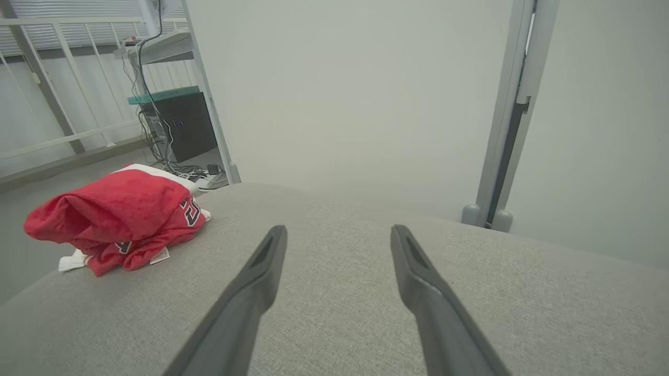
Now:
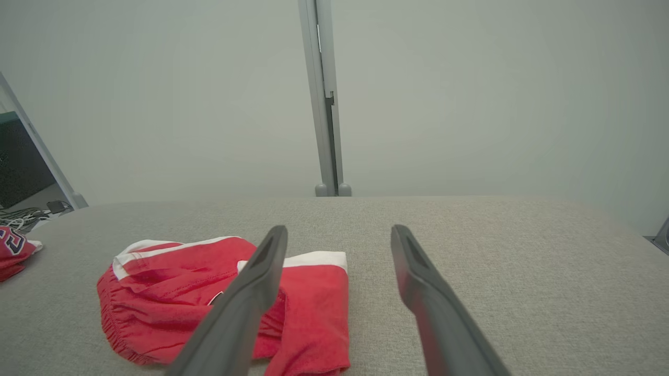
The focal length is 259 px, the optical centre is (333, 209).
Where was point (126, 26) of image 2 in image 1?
[309, 12]
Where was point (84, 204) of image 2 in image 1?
[237, 176]
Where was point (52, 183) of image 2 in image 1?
[214, 147]
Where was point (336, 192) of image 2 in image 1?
[490, 218]
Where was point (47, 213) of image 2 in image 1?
[206, 173]
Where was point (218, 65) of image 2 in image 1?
[391, 56]
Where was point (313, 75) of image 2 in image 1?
[508, 74]
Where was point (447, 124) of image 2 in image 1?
out of view
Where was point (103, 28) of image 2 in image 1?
[287, 14]
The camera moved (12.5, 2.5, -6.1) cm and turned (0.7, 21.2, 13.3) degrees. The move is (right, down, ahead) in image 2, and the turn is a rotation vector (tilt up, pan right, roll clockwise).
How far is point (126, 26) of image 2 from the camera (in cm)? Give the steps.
In image 1: (309, 12)
Lens distortion: too large to triangulate
Depth by eye ≈ 63.9 cm
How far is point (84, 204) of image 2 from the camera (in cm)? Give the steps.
In image 1: (237, 176)
Lens distortion: too large to triangulate
Depth by eye ≈ 98.4 cm
